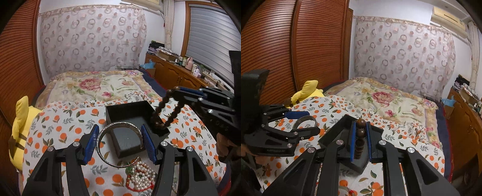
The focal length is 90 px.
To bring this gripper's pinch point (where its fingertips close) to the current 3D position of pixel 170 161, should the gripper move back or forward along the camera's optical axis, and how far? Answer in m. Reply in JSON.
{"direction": "back", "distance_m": 0.077}

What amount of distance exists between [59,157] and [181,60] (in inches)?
82.31

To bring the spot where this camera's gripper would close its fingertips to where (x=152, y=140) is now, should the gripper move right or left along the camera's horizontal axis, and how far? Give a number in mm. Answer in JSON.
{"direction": "right", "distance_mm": 33}

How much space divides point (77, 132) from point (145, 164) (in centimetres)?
19.8

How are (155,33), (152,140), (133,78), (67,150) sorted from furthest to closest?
(155,33)
(133,78)
(152,140)
(67,150)

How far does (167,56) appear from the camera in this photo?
142.8 centimetres

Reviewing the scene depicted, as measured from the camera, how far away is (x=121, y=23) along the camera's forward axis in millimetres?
1423

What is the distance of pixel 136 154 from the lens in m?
0.204

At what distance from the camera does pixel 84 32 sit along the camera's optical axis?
1343mm

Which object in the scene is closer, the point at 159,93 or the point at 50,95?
the point at 50,95

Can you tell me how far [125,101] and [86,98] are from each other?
1.176ft

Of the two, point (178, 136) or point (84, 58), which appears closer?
point (178, 136)

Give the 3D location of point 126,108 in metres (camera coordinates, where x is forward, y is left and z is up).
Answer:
(0.271, -0.019, -0.017)

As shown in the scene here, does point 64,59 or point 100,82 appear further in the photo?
point 64,59

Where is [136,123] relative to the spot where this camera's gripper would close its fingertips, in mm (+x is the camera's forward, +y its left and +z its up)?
(152, -50, -31)

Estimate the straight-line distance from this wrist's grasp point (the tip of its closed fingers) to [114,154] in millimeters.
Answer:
115

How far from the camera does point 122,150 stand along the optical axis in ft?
0.522

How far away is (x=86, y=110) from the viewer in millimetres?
305

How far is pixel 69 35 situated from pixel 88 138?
6.763 ft

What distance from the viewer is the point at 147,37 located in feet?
5.782

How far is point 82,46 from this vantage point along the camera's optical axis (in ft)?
5.034

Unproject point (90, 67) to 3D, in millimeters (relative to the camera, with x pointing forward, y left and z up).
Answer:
(1862, 663, 782)

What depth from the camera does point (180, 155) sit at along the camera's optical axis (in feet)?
0.201

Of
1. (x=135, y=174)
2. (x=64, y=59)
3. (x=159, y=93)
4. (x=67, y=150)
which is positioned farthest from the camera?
(x=64, y=59)

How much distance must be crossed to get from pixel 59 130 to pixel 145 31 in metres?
2.343

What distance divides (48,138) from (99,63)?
196.3 centimetres

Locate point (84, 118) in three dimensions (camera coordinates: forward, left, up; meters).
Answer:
(0.277, 0.116, -0.050)
